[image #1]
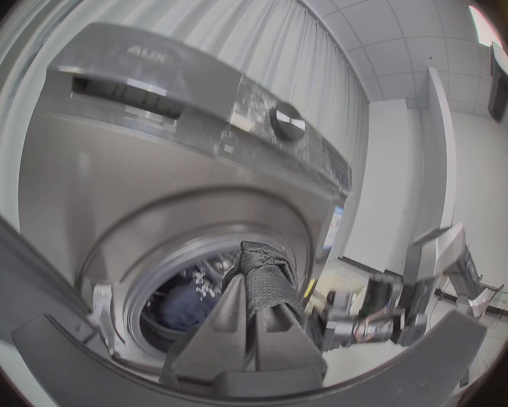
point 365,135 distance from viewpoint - 1.93 metres
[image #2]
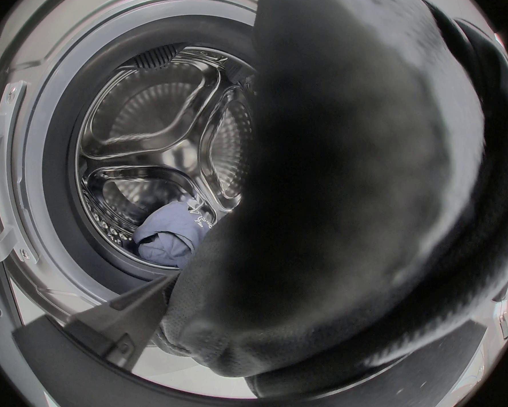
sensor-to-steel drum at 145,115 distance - 0.26 metres
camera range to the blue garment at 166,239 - 0.22 metres
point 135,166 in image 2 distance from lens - 0.29 metres
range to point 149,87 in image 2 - 0.24 metres
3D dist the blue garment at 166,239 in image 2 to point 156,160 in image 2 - 0.21 metres
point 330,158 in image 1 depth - 0.29 metres
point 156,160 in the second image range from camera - 0.31 metres
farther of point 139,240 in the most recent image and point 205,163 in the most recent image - point 205,163 in the most recent image
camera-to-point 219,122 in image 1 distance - 0.14 metres
